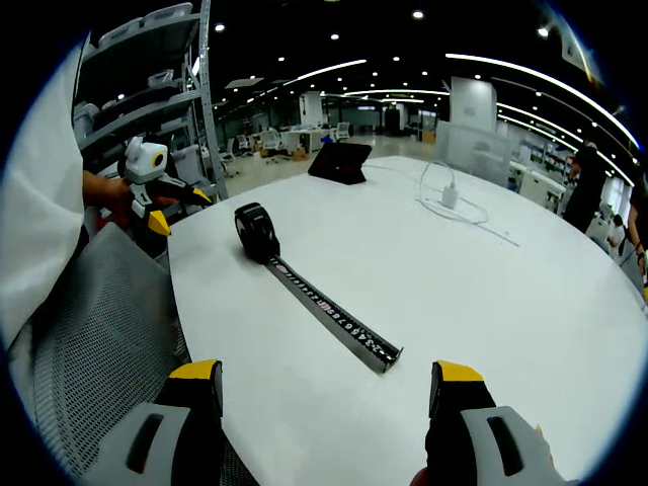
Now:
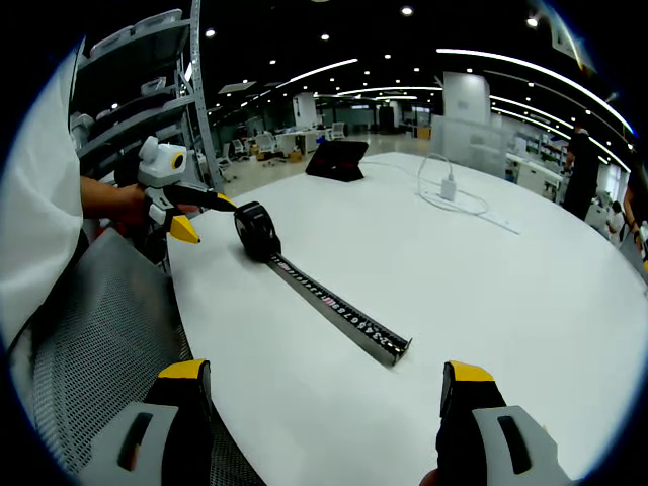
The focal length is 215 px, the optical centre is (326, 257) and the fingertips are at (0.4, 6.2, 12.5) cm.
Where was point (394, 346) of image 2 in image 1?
[386, 353]
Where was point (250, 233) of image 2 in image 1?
[250, 234]
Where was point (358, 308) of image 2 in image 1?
[353, 314]
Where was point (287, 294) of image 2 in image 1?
[283, 296]
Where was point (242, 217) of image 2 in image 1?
[242, 217]
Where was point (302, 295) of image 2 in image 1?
[298, 298]
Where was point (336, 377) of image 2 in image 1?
[329, 380]
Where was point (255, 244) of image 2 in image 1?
[254, 245]
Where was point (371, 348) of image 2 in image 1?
[363, 355]
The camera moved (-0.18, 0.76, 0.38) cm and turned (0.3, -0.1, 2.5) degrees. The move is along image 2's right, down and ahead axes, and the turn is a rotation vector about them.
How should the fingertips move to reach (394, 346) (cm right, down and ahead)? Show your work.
In image 1: (386, 353)
Lens distortion: small
Corrected for the turn = (386, 353) rotated by (-0.3, 0.1, -2.5) degrees = (391, 352)
Shift in y = 352 - 346 = 6 px, too small to triangulate
Estimated depth ≈ 17.8 cm
Right of the camera ≈ 6.3 cm
Down from the camera ≈ 8.1 cm
Offset = (right, down, depth) - fingertips = (6.3, 8.1, 17.8) - (0.4, 6.2, 12.5) = (5.9, 1.9, 5.3) cm
If I closed now, would that point be between the fingertips? no
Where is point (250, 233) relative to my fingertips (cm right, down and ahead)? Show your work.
In image 1: (250, 234)
Lens distortion: small
Corrected for the turn = (250, 234) rotated by (-0.3, 0.1, -2.5) degrees = (250, 238)
Shift in y = 238 - 233 = 5 px, too small to triangulate
Estimated depth ≈ 31.3 cm
Right of the camera ≈ -11.6 cm
Down from the camera ≈ -3.7 cm
Offset = (right, down, depth) - fingertips = (-11.6, -3.7, 31.3) - (0.4, 6.2, 12.5) = (-12.0, -9.9, 18.8) cm
If I closed now, would that point be between the fingertips? no
